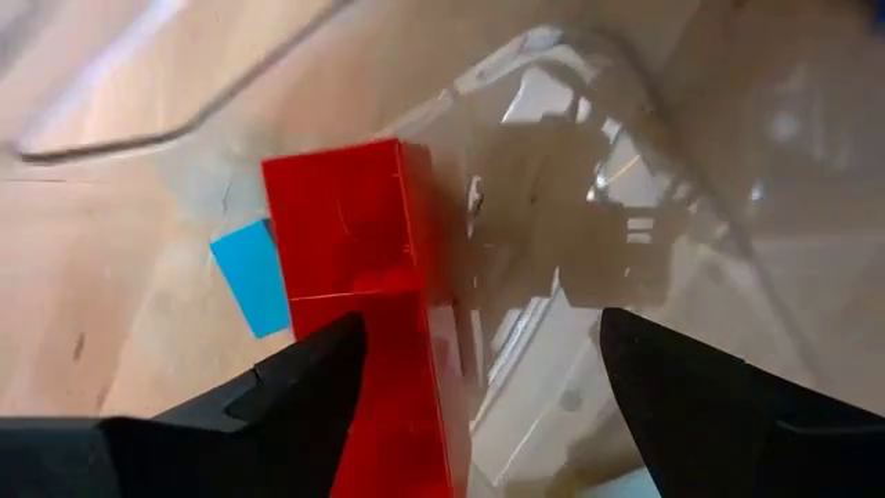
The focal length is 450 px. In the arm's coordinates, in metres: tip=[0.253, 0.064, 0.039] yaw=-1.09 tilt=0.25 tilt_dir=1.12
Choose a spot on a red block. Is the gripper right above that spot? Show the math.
Red block: pixel (362, 270)
Where the gripper would land: (496, 288)
Error right in the picture: about -0.029 m
Error up in the picture: about 0.015 m
Picture right, in the arm's axes = (cos(yaw), sin(yaw)) = (cos(-1.09), sin(-1.09)) = (0.462, -0.887)
Picture up, in the arm's axes = (-sin(yaw), cos(yaw)) = (0.887, 0.462)
Move = error right * picture right + error up * picture up = -0.029 * (0.462, -0.887) + 0.015 * (0.887, 0.462) = (0.000, 0.033) m
New position = tip + move = (0.253, 0.064) + (0.000, 0.033) = (0.253, 0.097) m
Distance to move = sqrt(0.000^2 + 0.033^2) = 0.033 m
Lined up (within 0.02 m)? 0.033 >= 0.02, so no
